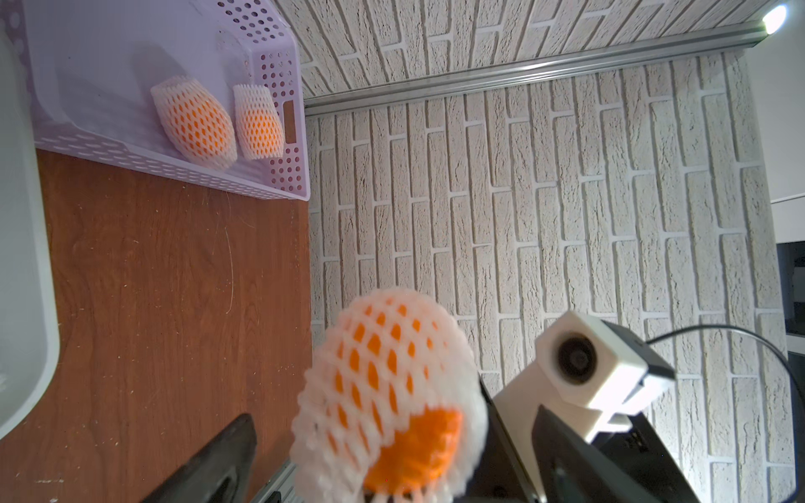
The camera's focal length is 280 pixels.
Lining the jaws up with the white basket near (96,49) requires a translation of 278 mm to the left and 133 mm up.
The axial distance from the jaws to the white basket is 255 mm.
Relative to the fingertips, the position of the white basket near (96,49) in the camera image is higher.
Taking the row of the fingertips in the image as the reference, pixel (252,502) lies below it.
